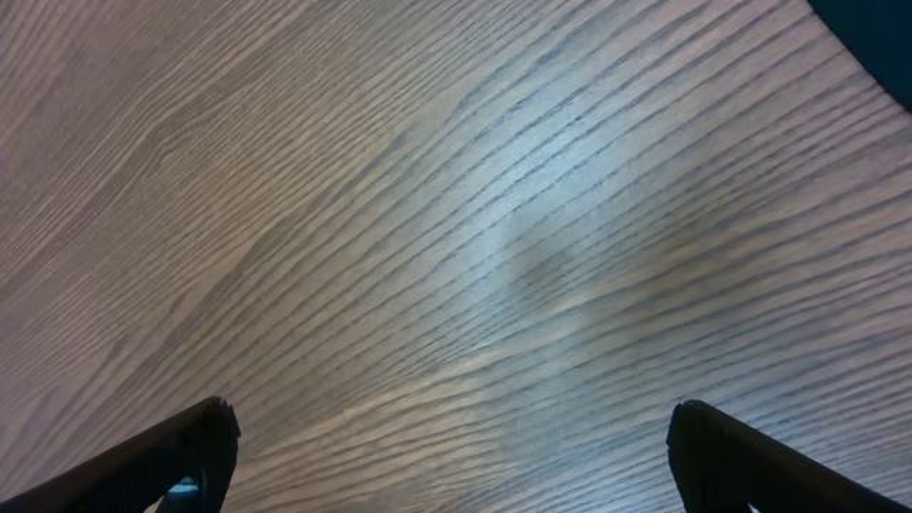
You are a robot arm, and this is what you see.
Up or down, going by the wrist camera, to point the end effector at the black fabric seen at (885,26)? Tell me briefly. That's a move up.
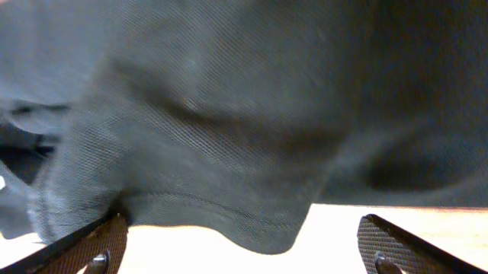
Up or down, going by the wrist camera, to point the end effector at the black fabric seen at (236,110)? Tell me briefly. That's a move up.
